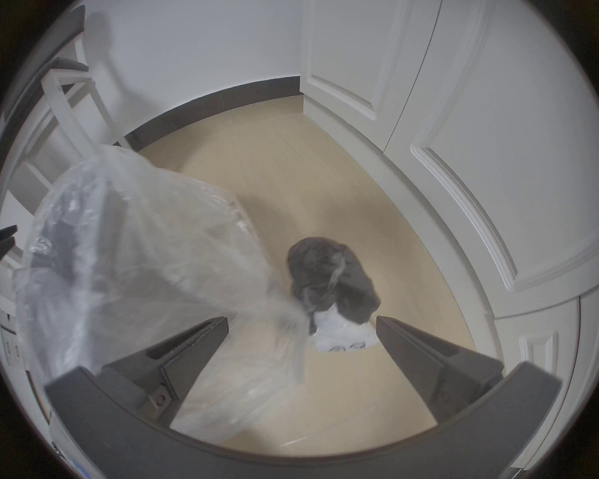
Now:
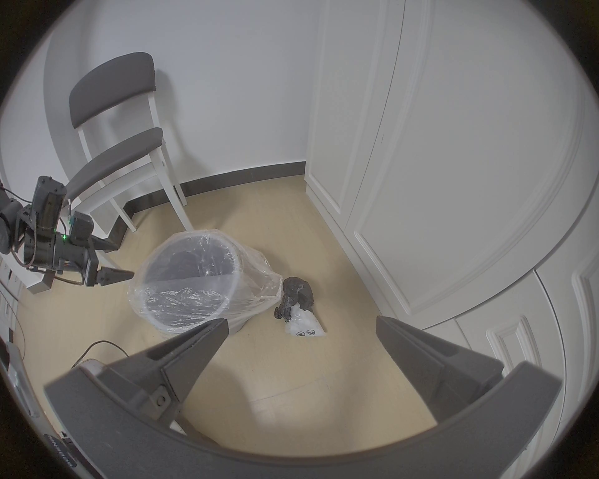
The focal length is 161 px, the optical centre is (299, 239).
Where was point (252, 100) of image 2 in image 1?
out of view
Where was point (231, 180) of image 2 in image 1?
[194, 114]
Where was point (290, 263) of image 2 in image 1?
[295, 212]
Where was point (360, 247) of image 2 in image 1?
[425, 173]
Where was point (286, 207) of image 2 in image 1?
[277, 131]
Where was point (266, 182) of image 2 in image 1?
[244, 109]
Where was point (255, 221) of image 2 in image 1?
[230, 156]
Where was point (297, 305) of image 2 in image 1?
[332, 309]
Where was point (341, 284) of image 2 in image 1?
[388, 241]
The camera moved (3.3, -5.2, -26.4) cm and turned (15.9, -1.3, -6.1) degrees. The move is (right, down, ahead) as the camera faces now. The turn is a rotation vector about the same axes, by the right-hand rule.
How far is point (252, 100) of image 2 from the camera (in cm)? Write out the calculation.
In image 1: out of view, so can't triangulate
Estimated depth ≈ 59.7 cm
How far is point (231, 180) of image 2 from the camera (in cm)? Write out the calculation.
In image 1: (194, 114)
Lens distortion: too large to triangulate
Estimated depth ≈ 87.3 cm
